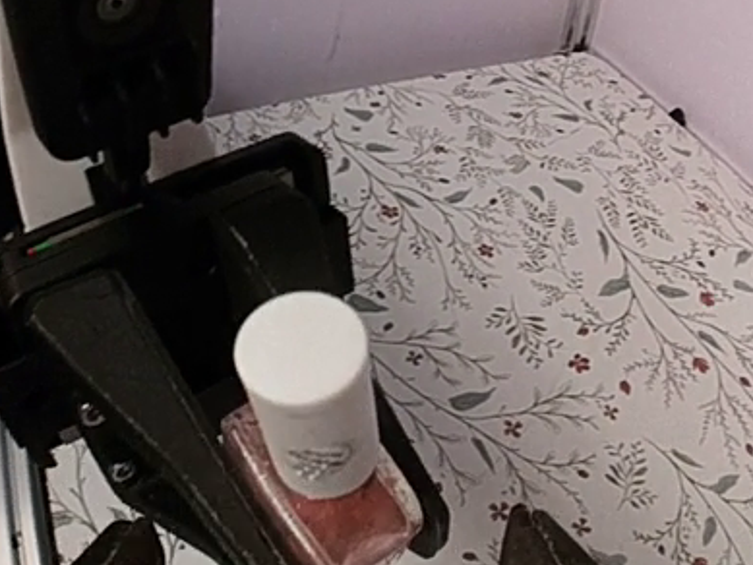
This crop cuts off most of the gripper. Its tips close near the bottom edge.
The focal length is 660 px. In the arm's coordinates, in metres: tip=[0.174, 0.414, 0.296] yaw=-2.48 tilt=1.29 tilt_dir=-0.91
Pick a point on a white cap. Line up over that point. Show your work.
White cap: pixel (301, 351)
Where the gripper would land: (326, 550)
Offset right in the picture ≈ -0.002 m
Offset up in the picture ≈ 0.008 m
Picture right, in the arm's axes = (cos(yaw), sin(yaw)) = (cos(-2.48), sin(-2.48)) = (-0.789, -0.614)
Picture up, in the arm's axes = (-sin(yaw), cos(yaw)) = (0.614, -0.789)
Move = offset right × picture right + offset up × picture up = -0.002 × (-0.789, -0.614) + 0.008 × (0.614, -0.789) = (0.006, -0.005) m
Target = tip + move = (0.174, 0.414) + (0.006, -0.005) = (0.180, 0.409) m
Distance to move = √(0.006² + (-0.005)²) = 0.008 m
Already lined up (within 0.02 m)? 0.008 < 0.02, so yes
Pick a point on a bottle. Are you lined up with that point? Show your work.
Bottle: pixel (304, 447)
Where the gripper would land: (326, 550)
Offset right in the picture ≈ -0.003 m
Offset up in the picture ≈ 0.003 m
Picture right, in the arm's axes = (cos(yaw), sin(yaw)) = (cos(-2.48), sin(-2.48)) = (-0.789, -0.614)
Picture up, in the arm's axes = (-sin(yaw), cos(yaw)) = (0.614, -0.789)
Move = offset right × picture right + offset up × picture up = -0.003 × (-0.789, -0.614) + 0.003 × (0.614, -0.789) = (0.004, -0.001) m
Target = tip + move = (0.174, 0.414) + (0.004, -0.001) = (0.178, 0.413) m
Distance to move = √(0.004² + (-0.001)²) = 0.004 m
Lined up (within 0.02 m)? 0.004 < 0.02, so yes
